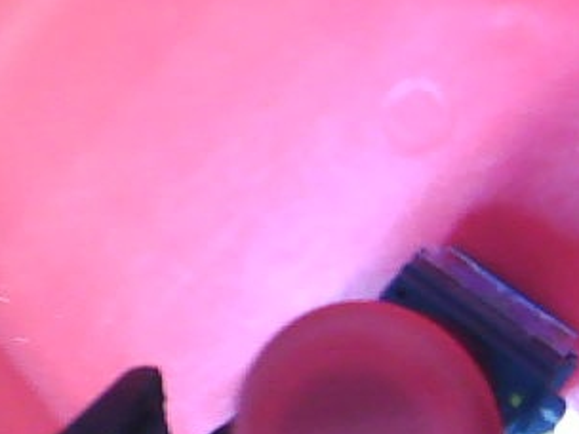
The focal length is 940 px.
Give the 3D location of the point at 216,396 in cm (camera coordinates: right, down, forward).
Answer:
(-1.6, 4.0, 21.7)

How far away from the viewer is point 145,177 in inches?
8.68

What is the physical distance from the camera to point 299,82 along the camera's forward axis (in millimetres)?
205

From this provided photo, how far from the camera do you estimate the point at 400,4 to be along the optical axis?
7.68 inches

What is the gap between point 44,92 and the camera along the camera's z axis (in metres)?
0.23

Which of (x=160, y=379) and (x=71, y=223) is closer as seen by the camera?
(x=160, y=379)

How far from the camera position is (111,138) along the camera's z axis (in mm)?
223

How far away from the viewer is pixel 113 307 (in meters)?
0.23

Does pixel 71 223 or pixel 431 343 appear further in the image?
pixel 71 223

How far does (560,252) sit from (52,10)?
0.13 metres

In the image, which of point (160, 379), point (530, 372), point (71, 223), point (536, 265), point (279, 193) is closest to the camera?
point (160, 379)

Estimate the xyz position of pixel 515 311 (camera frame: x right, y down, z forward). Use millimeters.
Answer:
(41, 17, 168)

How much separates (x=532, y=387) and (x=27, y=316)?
5.22 inches

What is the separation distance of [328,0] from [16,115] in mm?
83

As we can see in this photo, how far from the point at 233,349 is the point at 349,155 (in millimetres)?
52

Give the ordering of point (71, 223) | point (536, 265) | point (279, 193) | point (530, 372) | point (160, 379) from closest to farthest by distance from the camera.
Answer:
point (160, 379)
point (530, 372)
point (536, 265)
point (279, 193)
point (71, 223)

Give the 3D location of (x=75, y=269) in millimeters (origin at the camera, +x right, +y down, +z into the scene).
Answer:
(-50, 12, 229)

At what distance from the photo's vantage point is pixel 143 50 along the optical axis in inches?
8.62

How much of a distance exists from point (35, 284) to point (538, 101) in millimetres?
127

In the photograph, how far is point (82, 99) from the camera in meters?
0.23

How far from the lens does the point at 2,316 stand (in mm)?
237

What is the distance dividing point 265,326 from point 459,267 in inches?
2.05

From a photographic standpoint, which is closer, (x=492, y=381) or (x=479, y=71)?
(x=492, y=381)
